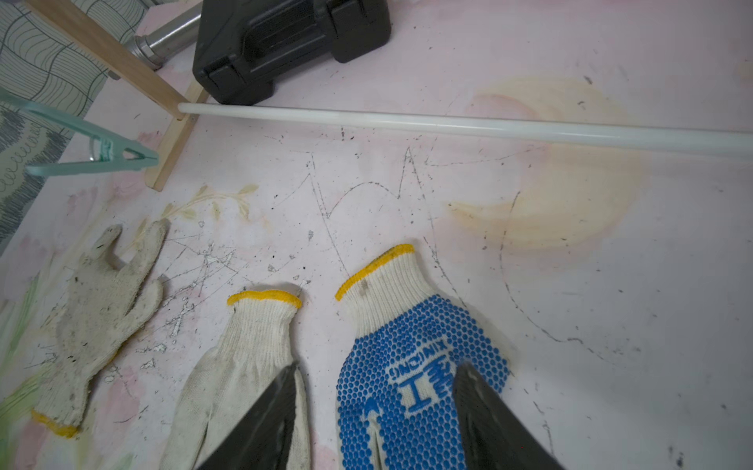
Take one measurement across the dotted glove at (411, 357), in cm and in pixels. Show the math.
Physical span ~ 10.7 cm
Endpoints: (347, 358), (500, 356)
Span in the image = sqrt((500 - 347)**2 + (358 - 356)**2) = 153 px
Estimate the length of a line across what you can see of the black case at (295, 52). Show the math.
Physical span ~ 20.2 cm
Endpoints: (195, 52), (366, 52)
Span in the image = 366 - 195 = 171 px
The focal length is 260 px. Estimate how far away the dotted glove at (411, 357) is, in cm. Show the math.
Depth = focal length * physical span / span in the image = 260 * 10.7 / 153 = 18.2 cm
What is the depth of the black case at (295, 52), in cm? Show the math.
Depth = focal length * physical span / span in the image = 260 * 20.2 / 171 = 30.7 cm
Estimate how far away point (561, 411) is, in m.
0.162
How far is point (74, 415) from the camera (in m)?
0.276
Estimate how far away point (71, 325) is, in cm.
30.4
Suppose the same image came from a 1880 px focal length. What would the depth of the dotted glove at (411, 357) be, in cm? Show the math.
Depth = focal length * physical span / span in the image = 1880 * 10.7 / 153 = 131.5 cm
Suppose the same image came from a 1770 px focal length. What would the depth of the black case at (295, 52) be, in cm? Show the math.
Depth = focal length * physical span / span in the image = 1770 * 20.2 / 171 = 209.1 cm
